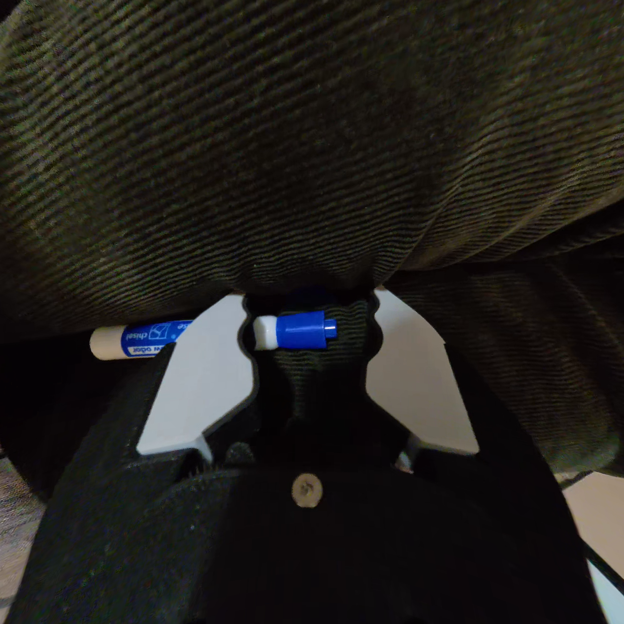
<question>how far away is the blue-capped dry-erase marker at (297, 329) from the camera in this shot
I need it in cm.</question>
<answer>11.6</answer>
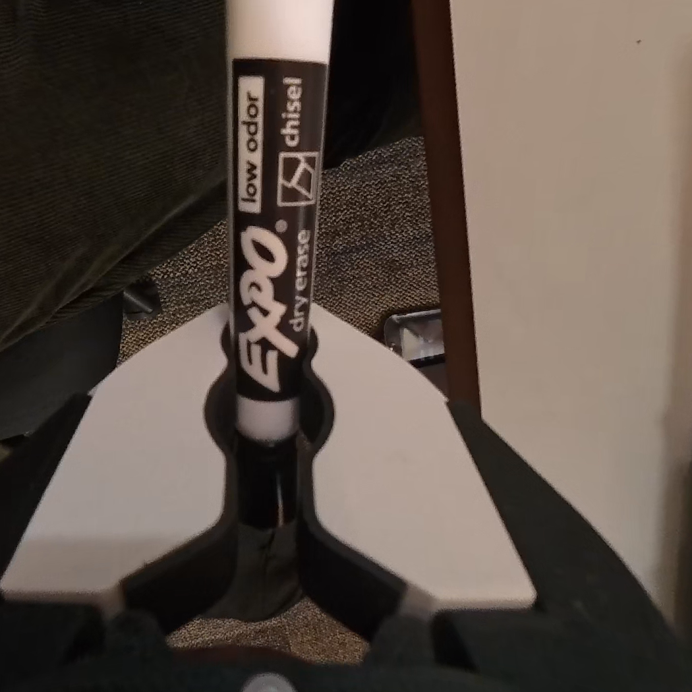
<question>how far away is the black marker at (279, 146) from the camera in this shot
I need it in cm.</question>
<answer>8.8</answer>
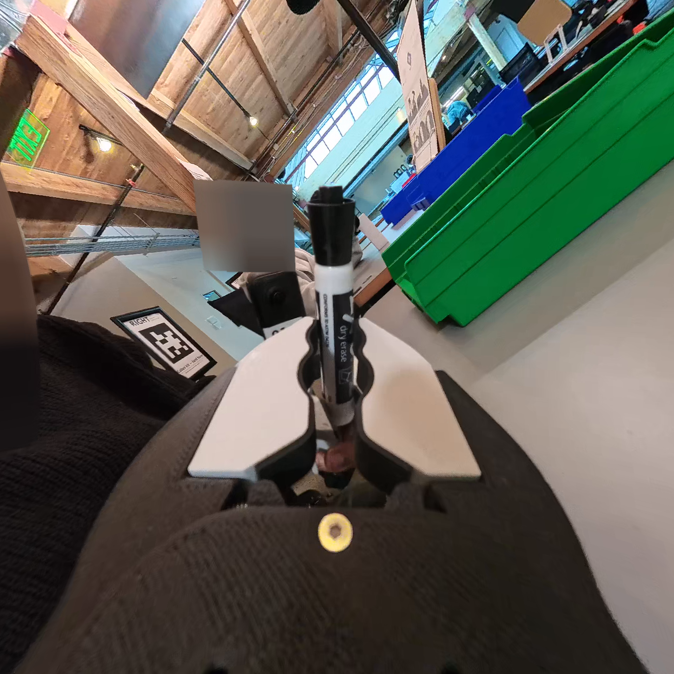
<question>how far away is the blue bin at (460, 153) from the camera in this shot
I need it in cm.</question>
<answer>66.9</answer>
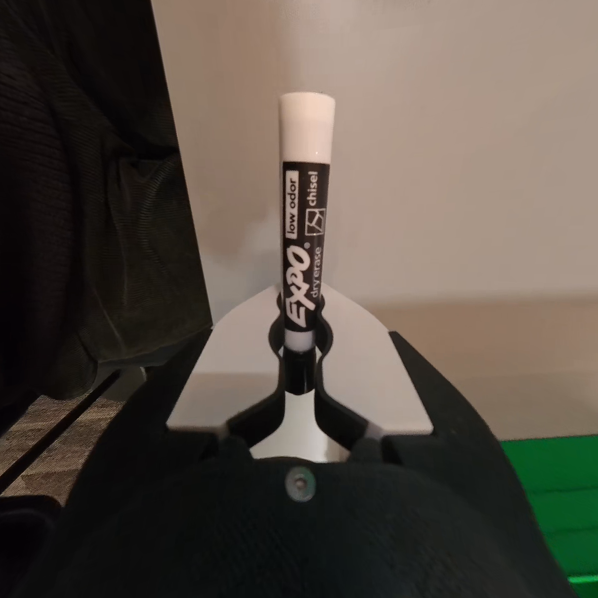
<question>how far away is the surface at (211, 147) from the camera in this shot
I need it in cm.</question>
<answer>16.0</answer>
